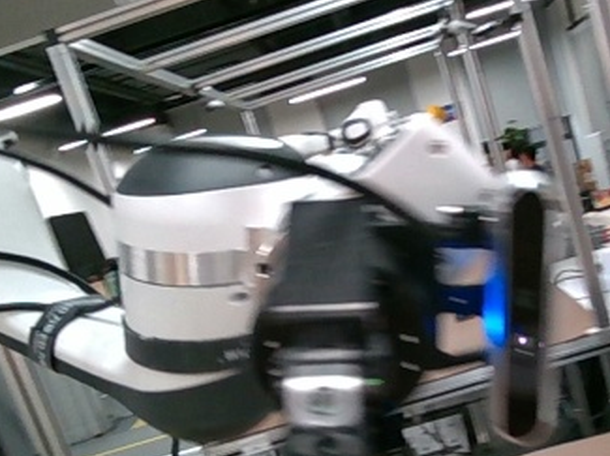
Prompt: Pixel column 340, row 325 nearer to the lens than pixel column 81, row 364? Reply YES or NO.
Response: YES

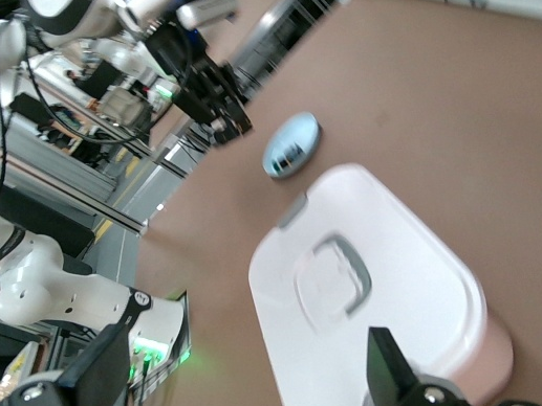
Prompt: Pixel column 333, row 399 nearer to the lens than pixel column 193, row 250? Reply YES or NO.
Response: YES

